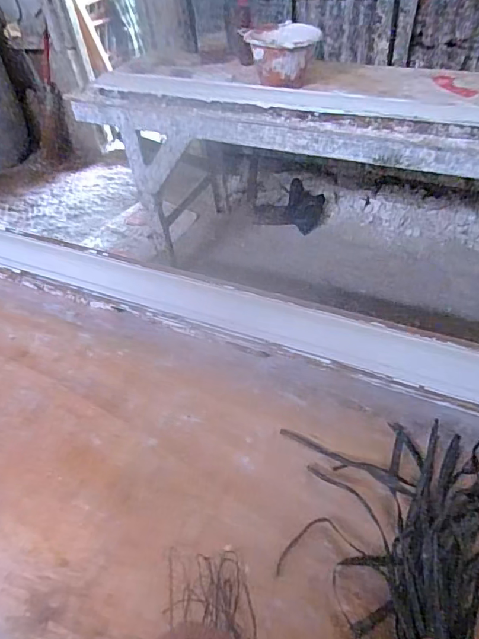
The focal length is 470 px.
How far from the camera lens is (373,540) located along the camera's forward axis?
0.538 m

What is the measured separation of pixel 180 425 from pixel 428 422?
351 mm

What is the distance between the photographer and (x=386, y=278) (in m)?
2.250

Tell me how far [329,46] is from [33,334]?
2.256 m

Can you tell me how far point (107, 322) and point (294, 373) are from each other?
1.176ft

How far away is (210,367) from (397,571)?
15.23 inches

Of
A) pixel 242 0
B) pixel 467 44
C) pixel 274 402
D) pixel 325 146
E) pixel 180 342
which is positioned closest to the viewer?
pixel 274 402

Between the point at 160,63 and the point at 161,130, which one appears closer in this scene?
the point at 161,130

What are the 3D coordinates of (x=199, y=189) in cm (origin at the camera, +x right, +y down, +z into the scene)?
(-22.2, -71.8, 258.4)

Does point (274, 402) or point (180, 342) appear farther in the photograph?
point (180, 342)

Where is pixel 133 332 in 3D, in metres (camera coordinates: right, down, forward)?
(-0.189, 0.024, 0.829)

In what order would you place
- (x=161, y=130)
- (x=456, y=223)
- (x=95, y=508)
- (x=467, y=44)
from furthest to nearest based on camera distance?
(x=456, y=223) → (x=467, y=44) → (x=161, y=130) → (x=95, y=508)

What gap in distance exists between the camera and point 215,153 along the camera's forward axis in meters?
2.538

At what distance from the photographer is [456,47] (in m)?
2.142

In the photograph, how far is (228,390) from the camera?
722mm

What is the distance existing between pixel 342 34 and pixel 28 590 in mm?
2600

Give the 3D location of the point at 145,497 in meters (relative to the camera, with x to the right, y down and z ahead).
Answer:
(-0.124, 0.235, 0.616)

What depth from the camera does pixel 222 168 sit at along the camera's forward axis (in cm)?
258.7

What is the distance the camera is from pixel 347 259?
93.27 inches

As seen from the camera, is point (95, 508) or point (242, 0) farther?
point (242, 0)

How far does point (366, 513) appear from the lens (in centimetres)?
56.2

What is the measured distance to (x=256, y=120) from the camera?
4.988 feet

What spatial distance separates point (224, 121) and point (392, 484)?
1350mm
